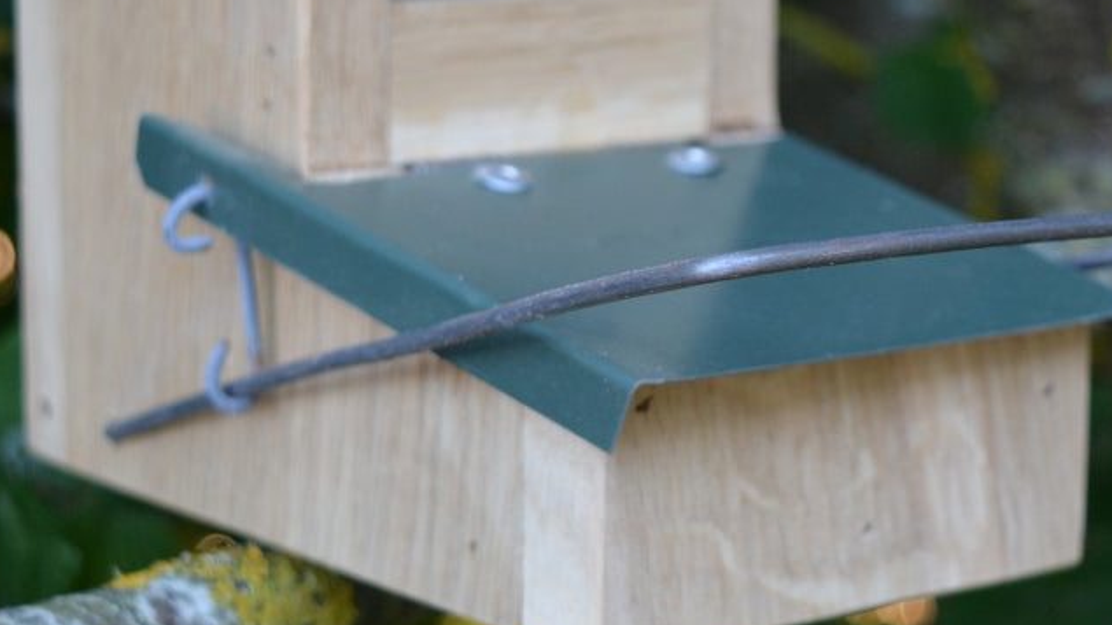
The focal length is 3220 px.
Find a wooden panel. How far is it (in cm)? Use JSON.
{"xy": [844, 489], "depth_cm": 72.1}
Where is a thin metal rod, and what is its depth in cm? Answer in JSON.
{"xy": [808, 258], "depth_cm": 63.4}
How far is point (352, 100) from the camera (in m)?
0.734
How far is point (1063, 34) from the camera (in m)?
0.976
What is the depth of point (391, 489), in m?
0.726
